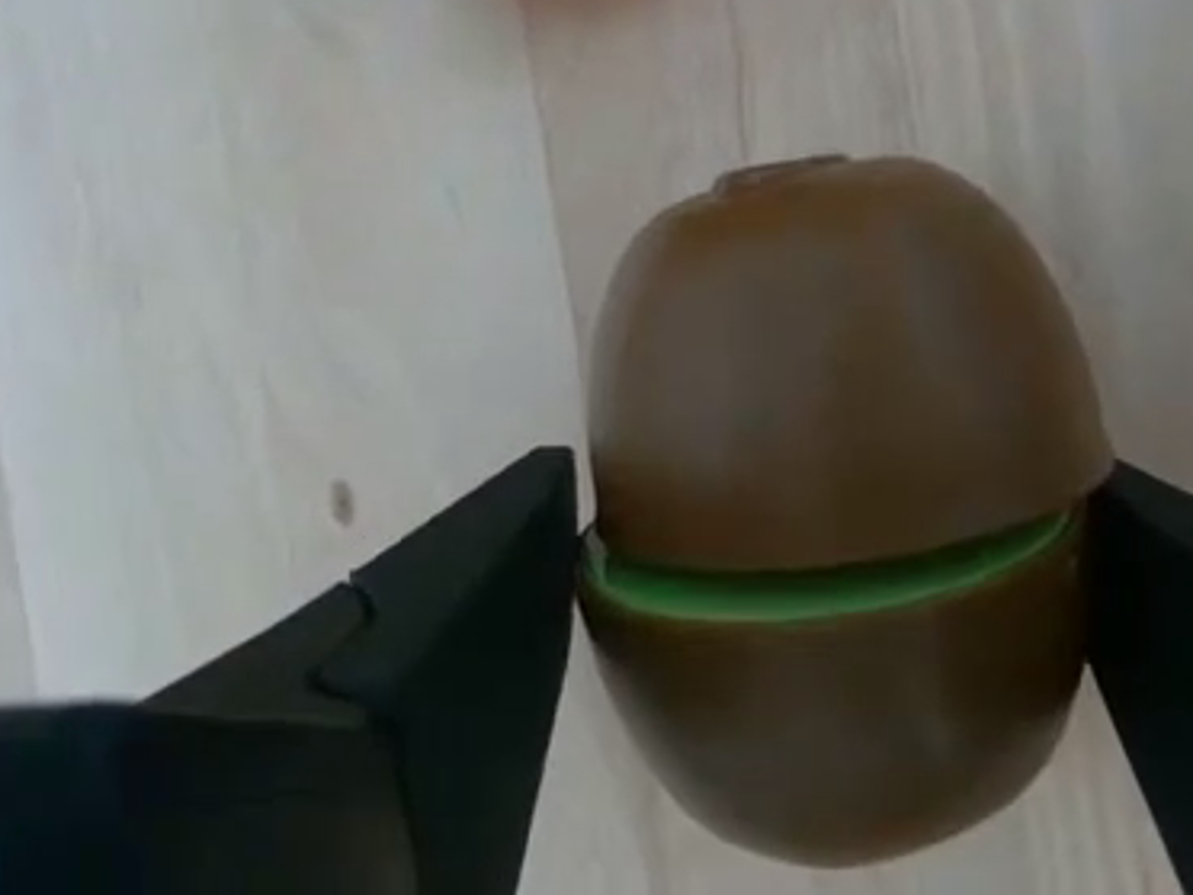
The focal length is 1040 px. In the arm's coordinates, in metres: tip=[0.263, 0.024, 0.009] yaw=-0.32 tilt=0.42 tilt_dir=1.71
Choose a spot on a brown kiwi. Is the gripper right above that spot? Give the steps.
Brown kiwi: at (832, 495)
Where the gripper would land: (839, 508)
Gap right in the image ≈ 0.003 m
Gap up in the image ≈ 0.004 m
Image right, in the arm's axes = (cos(yaw), sin(yaw)) = (cos(-0.32), sin(-0.32)) = (0.949, -0.315)
Image up, in the arm's axes = (-sin(yaw), cos(yaw)) = (0.315, 0.949)
Move = gap right × image right + gap up × image up = 0.003 × (0.949, -0.315) + 0.004 × (0.315, 0.949) = (0.004, 0.003) m
Target = tip + move = (0.263, 0.024) + (0.004, 0.003) = (0.267, 0.027) m
Distance to move = √(0.004² + 0.003²) = 0.005 m
Lined up (within 0.02 m)? 0.005 < 0.02, so yes
